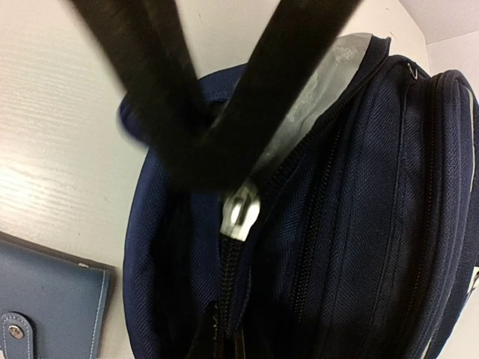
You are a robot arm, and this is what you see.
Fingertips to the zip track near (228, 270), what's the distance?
3.6 cm
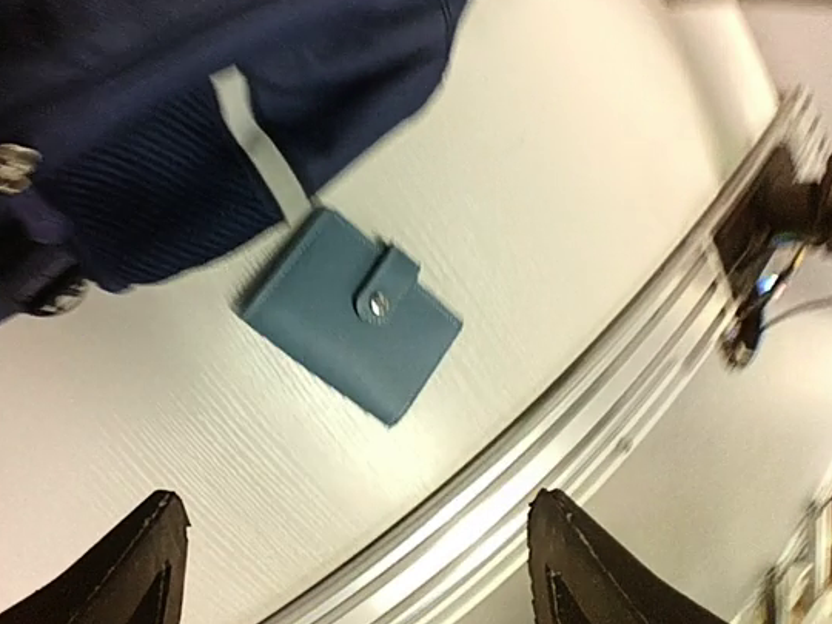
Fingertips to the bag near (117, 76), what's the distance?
12.8 cm
